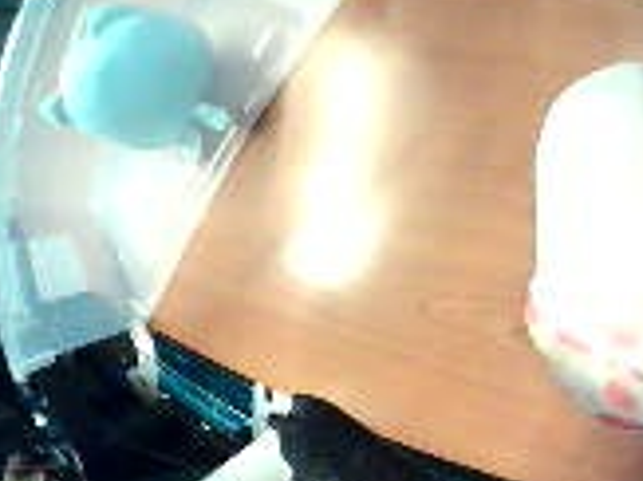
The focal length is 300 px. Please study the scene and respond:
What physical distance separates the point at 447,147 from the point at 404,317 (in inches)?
4.12

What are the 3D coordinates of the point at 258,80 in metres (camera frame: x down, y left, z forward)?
(-0.114, 0.044, 0.203)

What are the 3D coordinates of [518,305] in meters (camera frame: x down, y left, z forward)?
(0.031, -0.109, 0.142)

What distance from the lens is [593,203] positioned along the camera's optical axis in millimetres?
66

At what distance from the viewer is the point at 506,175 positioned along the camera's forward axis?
0.147 m

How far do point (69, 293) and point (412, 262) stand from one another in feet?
0.868

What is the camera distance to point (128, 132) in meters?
0.158

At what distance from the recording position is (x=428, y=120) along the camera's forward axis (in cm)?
16.9

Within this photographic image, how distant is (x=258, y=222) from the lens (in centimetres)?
23.8

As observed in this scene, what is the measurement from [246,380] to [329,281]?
0.629ft

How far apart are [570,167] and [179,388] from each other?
0.497 meters

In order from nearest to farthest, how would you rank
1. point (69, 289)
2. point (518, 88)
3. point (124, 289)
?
1. point (518, 88)
2. point (69, 289)
3. point (124, 289)

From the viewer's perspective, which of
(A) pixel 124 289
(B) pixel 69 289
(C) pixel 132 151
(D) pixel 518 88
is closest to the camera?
(D) pixel 518 88

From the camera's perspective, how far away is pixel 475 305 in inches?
6.10

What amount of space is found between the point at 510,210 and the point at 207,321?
10.69 inches

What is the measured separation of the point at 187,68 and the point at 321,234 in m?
0.133

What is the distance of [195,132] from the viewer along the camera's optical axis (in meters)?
0.197

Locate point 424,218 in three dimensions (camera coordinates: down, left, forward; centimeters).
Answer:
(-1.4, -6.0, 17.1)

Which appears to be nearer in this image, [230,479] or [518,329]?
[518,329]

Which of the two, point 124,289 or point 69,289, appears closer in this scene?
point 69,289

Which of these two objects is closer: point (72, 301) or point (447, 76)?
point (447, 76)

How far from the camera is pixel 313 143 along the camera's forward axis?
20.9cm

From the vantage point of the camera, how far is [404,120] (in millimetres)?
176
